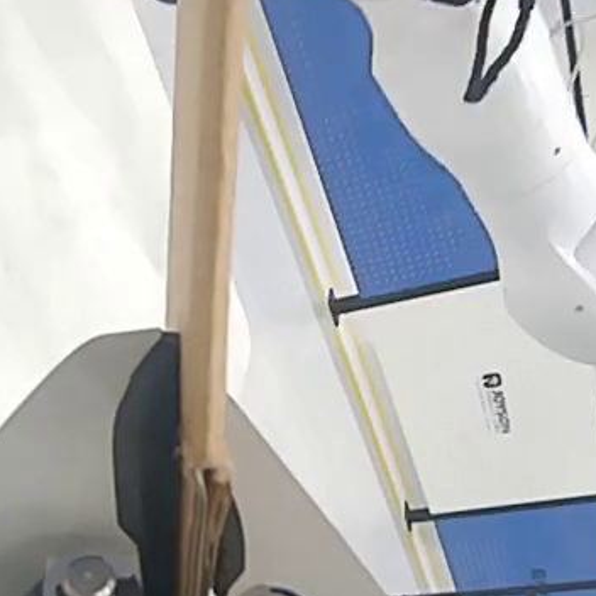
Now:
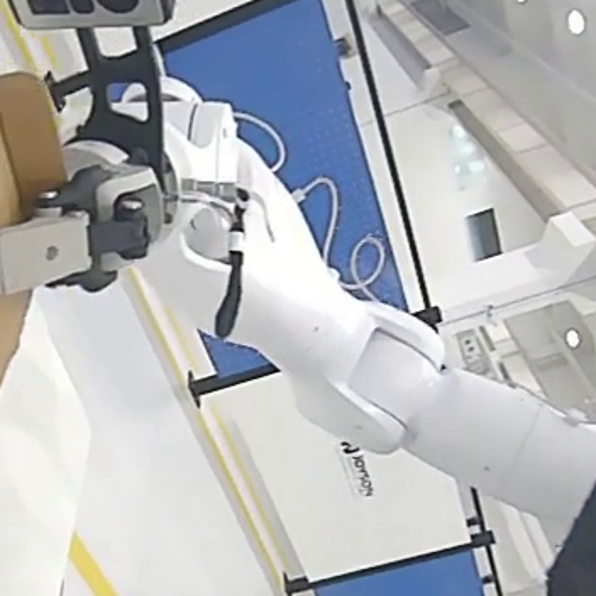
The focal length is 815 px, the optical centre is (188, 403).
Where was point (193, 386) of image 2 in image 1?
[333, 305]
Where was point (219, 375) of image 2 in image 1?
[360, 294]
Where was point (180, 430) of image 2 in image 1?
[316, 347]
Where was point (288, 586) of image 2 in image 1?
[409, 515]
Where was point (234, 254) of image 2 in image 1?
moved
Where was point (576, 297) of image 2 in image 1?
out of view
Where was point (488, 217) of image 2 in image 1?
out of view
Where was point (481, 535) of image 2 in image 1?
out of view
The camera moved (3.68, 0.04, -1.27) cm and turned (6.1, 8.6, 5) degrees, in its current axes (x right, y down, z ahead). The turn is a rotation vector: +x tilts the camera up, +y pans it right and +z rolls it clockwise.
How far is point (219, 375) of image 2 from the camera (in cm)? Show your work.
Match in image 1: (360, 294)
Lens distortion: small
With the camera's turn undone = (360, 294) rotated by (-6.1, -8.6, -5) degrees = (228, 374)
Shift in x = 228 − 219 = 9 px, too small to triangulate
Estimated depth ≈ 372.1 cm
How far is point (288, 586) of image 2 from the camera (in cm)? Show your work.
Match in image 1: (409, 515)
Lens distortion: small
With the camera's turn undone = (409, 515) rotated by (-6.1, -8.6, -5) degrees = (297, 586)
Shift in x = 297 − 288 = 9 px, too small to triangulate
Estimated depth ≈ 402.8 cm
